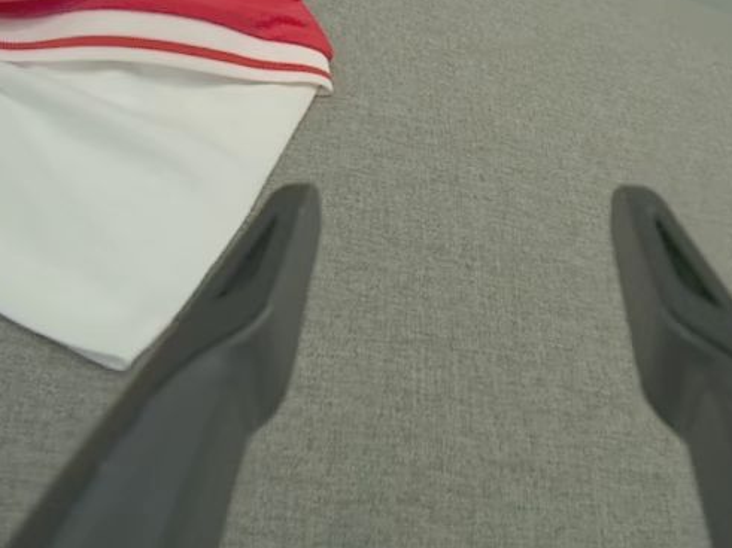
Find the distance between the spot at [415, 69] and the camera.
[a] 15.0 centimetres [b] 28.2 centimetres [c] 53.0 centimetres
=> [b] 28.2 centimetres
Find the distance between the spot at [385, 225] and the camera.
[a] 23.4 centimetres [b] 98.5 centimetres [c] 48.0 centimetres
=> [a] 23.4 centimetres
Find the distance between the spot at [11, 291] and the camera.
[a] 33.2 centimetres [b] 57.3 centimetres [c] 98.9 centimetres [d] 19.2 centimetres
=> [d] 19.2 centimetres
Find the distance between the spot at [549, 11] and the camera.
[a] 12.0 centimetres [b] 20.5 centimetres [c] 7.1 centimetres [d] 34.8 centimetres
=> [d] 34.8 centimetres
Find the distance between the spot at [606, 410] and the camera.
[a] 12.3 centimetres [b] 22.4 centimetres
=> [b] 22.4 centimetres
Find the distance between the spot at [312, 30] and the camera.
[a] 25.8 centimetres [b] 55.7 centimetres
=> [a] 25.8 centimetres
